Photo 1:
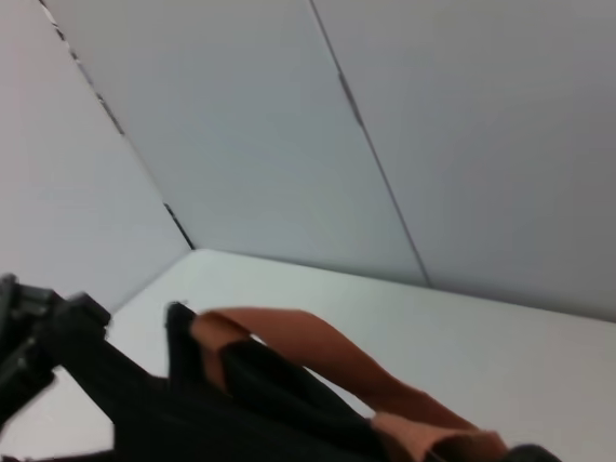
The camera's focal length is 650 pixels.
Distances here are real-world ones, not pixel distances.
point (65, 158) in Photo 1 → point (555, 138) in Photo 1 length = 59.9 centimetres.
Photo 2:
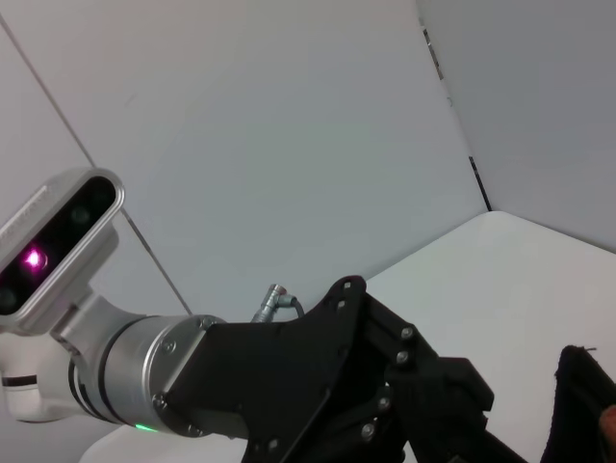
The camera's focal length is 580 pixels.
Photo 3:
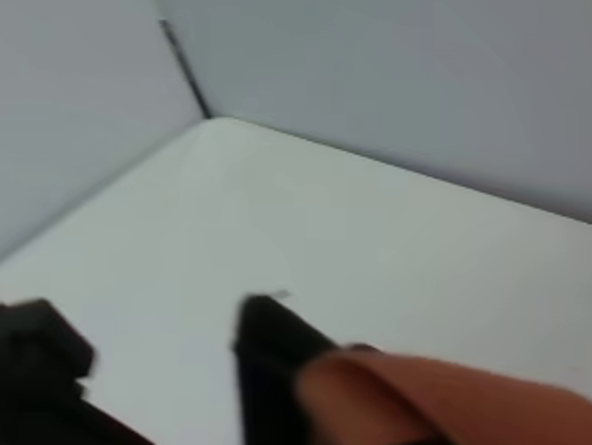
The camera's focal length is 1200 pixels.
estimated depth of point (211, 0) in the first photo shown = 57.5 centimetres.
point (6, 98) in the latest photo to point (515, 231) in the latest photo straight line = 35.3 centimetres.
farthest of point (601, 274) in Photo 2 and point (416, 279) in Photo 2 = Point (416, 279) in Photo 2.
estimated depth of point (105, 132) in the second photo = 63.3 centimetres.
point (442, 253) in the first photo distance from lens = 58.0 centimetres.
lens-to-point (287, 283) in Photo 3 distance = 64.1 centimetres.
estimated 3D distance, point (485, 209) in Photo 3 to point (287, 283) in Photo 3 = 11.0 centimetres.
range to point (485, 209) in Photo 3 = 63.1 centimetres.
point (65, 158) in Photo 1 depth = 81.2 centimetres.
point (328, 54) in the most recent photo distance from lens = 69.5 centimetres.
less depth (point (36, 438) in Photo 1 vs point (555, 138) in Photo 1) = Point (555, 138) in Photo 1.
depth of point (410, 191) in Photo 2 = 76.4 centimetres.
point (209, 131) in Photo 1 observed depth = 71.3 centimetres.
